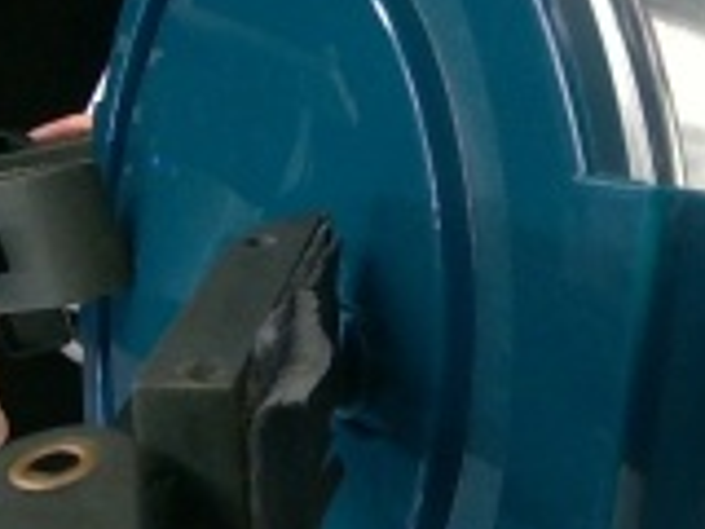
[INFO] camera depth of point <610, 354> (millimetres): 73
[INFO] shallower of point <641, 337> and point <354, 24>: point <641, 337>
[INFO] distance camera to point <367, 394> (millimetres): 99
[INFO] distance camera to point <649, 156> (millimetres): 80
